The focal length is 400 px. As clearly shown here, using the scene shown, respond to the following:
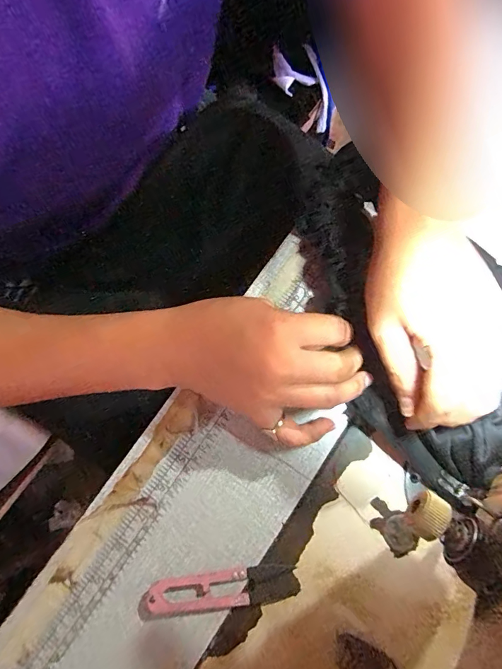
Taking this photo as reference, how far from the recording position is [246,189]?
41.7 centimetres

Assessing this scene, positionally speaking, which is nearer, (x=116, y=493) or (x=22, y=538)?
(x=116, y=493)

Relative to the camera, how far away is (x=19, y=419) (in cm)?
50.9

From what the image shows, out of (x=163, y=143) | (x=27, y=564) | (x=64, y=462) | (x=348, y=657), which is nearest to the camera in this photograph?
(x=348, y=657)

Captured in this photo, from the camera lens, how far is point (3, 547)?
0.852 meters

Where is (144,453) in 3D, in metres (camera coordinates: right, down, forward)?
(-0.082, 0.092, 0.305)

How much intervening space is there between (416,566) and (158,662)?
194 millimetres

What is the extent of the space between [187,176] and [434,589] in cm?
41.6

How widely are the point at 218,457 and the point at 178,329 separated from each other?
0.106m

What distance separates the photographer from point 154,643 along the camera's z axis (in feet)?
0.909

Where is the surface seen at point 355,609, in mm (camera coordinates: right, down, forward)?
(74, 196, 282)

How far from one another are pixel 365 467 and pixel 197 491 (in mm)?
129

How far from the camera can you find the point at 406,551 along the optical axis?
0.944 feet

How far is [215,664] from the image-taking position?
0.898 ft

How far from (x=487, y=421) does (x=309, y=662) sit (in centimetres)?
20.7

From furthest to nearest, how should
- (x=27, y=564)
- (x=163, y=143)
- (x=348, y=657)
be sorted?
(x=27, y=564) > (x=163, y=143) > (x=348, y=657)

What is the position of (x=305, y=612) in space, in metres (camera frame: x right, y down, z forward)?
(0.039, 0.196, 0.280)

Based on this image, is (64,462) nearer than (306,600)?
No

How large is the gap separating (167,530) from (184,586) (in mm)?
40

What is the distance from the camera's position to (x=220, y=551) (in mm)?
288

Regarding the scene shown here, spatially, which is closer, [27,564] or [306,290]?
[306,290]

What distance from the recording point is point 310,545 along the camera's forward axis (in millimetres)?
290

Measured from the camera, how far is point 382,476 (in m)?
0.300
